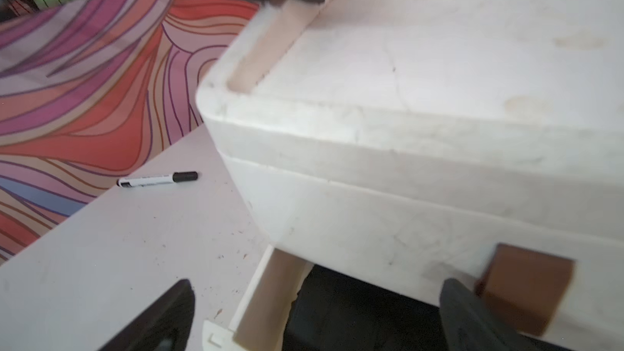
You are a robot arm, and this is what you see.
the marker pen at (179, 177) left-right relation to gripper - left
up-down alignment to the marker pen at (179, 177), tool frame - 155 millimeters down
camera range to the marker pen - 442 millimeters
